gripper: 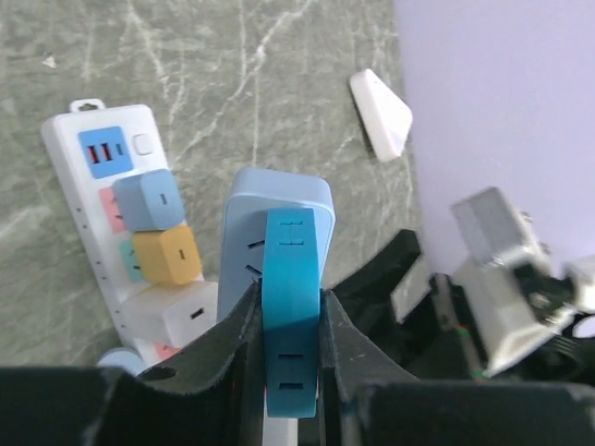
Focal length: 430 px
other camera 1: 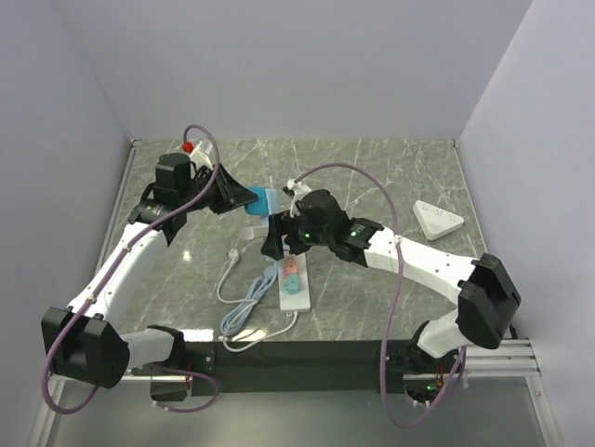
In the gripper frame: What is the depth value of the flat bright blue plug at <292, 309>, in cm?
Approx. 12.0 centimetres
